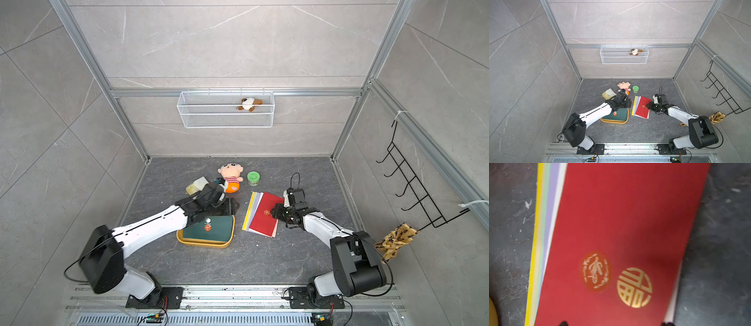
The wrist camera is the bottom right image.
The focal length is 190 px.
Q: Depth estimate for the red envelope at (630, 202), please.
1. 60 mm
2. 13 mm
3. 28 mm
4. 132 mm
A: 4. 132 mm
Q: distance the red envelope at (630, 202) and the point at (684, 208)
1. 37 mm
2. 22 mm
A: 1. 37 mm
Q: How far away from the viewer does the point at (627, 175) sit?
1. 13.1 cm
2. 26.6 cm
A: 1. 13.1 cm
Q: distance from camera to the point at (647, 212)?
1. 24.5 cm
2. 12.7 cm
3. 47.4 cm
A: 2. 12.7 cm
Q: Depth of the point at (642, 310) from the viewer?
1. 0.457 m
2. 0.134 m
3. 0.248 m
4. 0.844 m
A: 2. 0.134 m
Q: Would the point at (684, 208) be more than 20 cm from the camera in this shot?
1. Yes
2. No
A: 2. No
